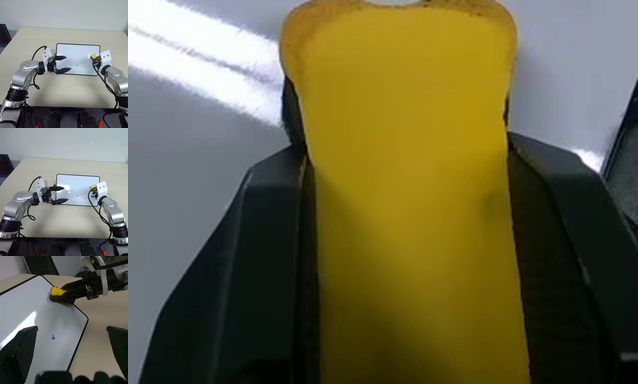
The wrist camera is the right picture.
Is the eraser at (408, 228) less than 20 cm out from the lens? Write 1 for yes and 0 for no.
1

